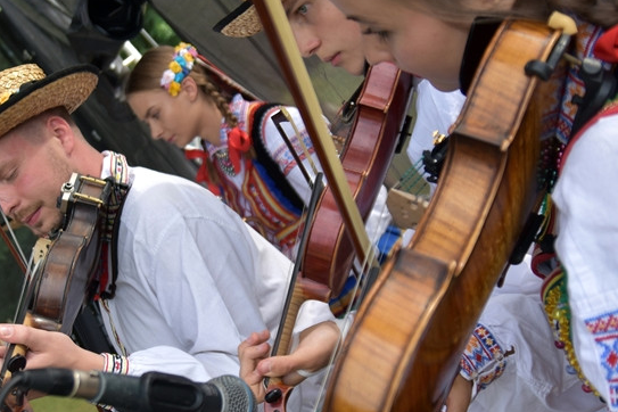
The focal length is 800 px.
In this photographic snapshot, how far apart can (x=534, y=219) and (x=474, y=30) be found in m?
0.33

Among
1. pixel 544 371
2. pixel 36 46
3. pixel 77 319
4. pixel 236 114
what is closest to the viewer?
pixel 544 371

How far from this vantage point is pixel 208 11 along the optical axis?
3.94 metres

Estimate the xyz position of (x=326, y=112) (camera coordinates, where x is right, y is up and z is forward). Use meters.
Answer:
(0.08, 0.45, 3.86)

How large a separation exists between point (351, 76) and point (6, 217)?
172cm

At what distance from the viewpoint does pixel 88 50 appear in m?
4.37

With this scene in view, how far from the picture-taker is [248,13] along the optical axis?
2841mm

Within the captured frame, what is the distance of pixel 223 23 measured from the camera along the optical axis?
3.00 metres

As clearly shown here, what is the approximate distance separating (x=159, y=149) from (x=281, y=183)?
2.41 m

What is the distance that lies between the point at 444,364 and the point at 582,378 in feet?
1.77

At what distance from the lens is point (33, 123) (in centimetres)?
254

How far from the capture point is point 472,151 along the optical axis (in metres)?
1.16

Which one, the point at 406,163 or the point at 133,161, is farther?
the point at 133,161

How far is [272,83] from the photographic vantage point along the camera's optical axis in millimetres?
4091

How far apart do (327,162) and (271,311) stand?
992 mm

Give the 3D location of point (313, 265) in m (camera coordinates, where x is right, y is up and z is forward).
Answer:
(0.01, -0.16, 2.15)

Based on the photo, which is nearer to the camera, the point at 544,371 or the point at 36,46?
the point at 544,371

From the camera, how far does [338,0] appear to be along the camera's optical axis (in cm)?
132

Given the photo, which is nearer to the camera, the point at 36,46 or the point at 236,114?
the point at 236,114

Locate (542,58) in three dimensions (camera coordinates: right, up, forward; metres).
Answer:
(0.33, 0.21, 1.16)

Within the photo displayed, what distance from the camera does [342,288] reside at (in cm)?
228

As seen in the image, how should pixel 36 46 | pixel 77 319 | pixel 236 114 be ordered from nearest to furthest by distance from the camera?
pixel 77 319
pixel 236 114
pixel 36 46

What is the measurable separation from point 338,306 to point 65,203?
33.9 inches
